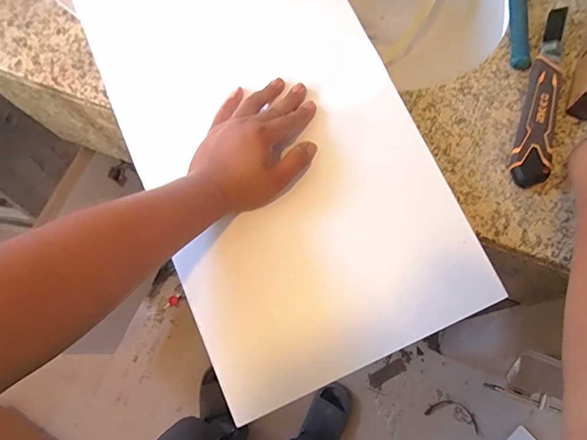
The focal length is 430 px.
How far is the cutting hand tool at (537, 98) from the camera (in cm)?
52.5
